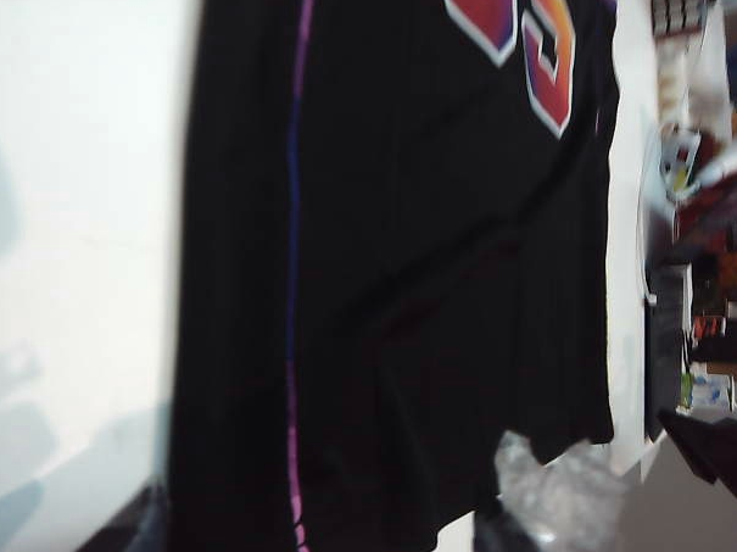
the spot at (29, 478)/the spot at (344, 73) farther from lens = spot at (344, 73)
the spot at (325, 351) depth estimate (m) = 0.184
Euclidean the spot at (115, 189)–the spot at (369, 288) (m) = 0.100
